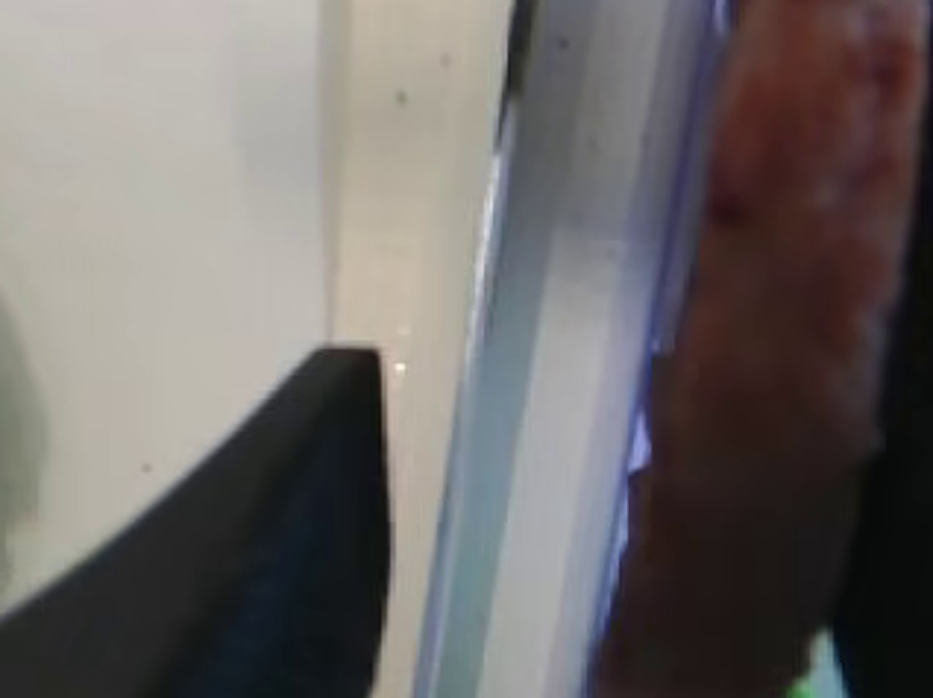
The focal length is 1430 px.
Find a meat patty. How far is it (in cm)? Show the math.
Position in the image: (764, 400)
Opposite edges: (687, 299), (886, 339)
Span in pixels = sqrt((886 - 687)**2 + (339 - 299)**2) = 203 px
Physical span ~ 1.5 cm
Distance from the camera = focal length * physical span / span in pixels = 1430 * 1.5 / 203 = 10.6 cm
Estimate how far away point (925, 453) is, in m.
0.097
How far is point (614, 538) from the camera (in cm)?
21.4
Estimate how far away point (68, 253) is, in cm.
19.4
